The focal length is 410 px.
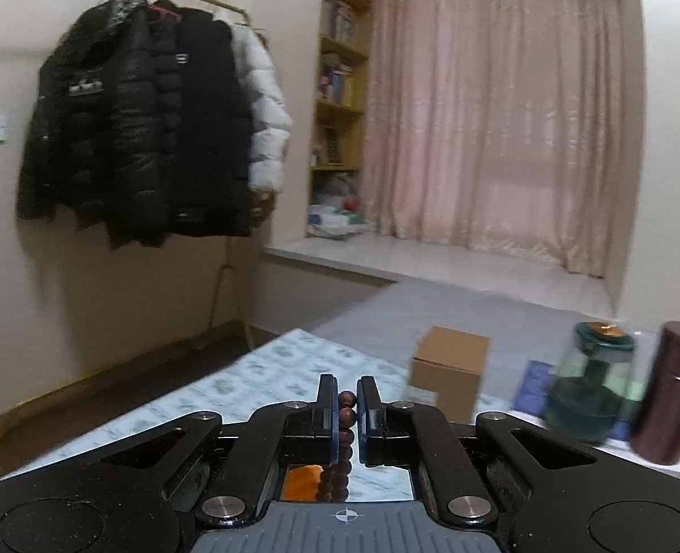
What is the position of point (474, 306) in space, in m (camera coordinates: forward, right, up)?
(1.217, 0.405, -0.089)

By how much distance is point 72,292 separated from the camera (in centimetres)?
126.5

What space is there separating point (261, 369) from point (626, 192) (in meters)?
1.44

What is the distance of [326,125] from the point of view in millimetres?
2314

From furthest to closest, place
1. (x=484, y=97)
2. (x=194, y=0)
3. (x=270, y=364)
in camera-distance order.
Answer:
1. (x=484, y=97)
2. (x=194, y=0)
3. (x=270, y=364)

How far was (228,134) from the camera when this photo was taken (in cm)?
108.1

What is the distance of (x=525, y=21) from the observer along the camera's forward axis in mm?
1740

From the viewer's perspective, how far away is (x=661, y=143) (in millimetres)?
999

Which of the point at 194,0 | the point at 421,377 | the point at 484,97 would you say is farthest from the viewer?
the point at 484,97

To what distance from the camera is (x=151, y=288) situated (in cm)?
156.0

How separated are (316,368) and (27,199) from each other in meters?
1.00

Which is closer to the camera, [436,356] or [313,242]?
[436,356]

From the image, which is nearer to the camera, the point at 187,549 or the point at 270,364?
the point at 187,549

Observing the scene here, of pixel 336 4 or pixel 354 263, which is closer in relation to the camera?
pixel 354 263

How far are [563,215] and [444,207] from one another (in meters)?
0.64

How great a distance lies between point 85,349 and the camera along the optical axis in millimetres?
1347

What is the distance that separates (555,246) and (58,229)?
7.108ft

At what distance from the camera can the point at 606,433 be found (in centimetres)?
49.0

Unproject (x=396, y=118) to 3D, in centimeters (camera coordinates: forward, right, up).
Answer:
(220.8, 31.2, 88.3)

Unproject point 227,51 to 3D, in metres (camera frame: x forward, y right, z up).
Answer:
(1.076, -0.332, 0.661)

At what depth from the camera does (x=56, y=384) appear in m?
1.25

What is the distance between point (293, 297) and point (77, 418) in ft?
3.47

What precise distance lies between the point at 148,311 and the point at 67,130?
0.85m
